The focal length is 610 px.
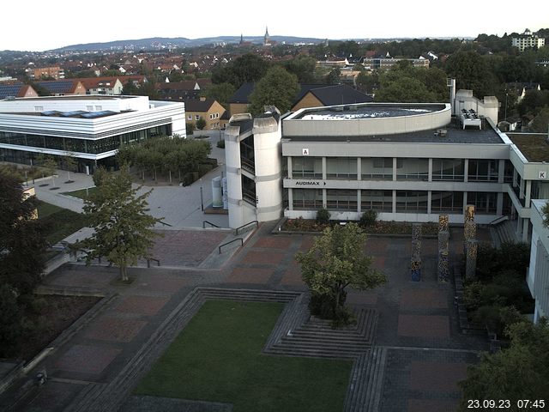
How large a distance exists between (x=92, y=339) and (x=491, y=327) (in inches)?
635

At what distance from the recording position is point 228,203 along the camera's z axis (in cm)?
4006

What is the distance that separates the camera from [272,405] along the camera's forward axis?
20.2 m

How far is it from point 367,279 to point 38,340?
13971 mm

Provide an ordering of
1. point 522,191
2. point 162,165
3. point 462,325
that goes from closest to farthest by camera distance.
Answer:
point 462,325, point 522,191, point 162,165

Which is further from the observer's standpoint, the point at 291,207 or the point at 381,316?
the point at 291,207

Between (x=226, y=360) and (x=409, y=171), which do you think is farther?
(x=409, y=171)

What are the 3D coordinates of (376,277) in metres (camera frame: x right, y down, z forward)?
(4.21, 2.97, 25.12)

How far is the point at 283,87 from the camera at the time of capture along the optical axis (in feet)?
249

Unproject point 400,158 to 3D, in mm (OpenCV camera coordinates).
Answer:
(7900, -2993, 38125)

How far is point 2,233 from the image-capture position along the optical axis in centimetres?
2559

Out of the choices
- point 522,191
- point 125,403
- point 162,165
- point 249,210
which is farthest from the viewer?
point 162,165

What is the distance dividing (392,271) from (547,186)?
9095 millimetres

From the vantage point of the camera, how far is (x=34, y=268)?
1035 inches

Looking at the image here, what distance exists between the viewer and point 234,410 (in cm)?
2000

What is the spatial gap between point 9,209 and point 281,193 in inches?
745

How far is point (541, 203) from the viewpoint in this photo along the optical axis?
22438mm

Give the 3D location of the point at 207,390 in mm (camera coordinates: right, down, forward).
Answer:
(-2353, 6458, 21188)

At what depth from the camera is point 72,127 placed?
6181cm

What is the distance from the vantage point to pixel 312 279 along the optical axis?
81.3ft

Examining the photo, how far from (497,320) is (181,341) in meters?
12.5

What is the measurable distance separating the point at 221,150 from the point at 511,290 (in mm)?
50292

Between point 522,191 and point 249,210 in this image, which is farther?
point 249,210
